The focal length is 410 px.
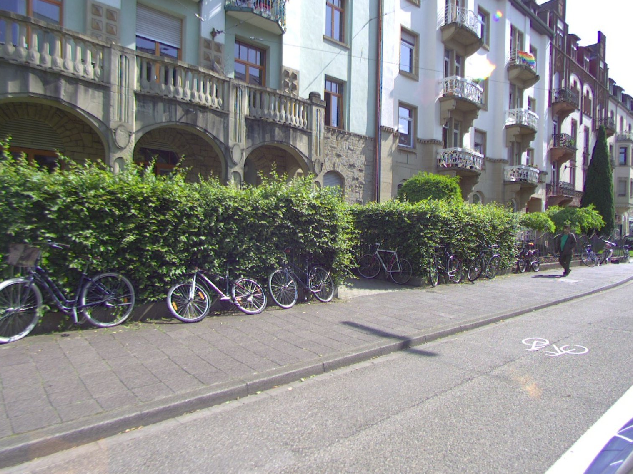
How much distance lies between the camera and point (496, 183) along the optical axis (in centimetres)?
2649

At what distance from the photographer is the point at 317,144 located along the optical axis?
526 inches

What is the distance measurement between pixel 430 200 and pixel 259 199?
568cm

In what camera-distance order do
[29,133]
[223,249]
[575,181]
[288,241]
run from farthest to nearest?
[575,181], [29,133], [288,241], [223,249]

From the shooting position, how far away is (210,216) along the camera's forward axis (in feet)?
21.4

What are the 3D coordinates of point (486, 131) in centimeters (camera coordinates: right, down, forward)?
(1039, -620, 2579)

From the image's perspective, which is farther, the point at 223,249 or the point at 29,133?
the point at 29,133

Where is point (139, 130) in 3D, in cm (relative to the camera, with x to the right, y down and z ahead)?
(-422, -243, 961)

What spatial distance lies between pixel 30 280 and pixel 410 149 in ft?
59.5

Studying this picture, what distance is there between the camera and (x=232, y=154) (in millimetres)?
11218

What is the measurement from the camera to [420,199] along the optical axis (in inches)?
526

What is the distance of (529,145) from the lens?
3022cm

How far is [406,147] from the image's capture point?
19.9 meters

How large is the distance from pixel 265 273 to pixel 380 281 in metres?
4.27

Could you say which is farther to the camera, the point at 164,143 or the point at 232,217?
the point at 164,143

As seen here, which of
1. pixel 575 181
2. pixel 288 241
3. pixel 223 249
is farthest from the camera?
pixel 575 181

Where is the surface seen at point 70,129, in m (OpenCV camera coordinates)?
(-6.08, -2.56, 9.88)

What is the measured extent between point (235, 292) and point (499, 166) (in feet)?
78.7

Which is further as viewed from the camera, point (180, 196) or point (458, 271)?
point (458, 271)

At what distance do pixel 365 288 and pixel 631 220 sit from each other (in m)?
53.5

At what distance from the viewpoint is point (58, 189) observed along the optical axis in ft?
16.4

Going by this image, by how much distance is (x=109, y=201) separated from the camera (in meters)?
5.50

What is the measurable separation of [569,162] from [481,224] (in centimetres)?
2836
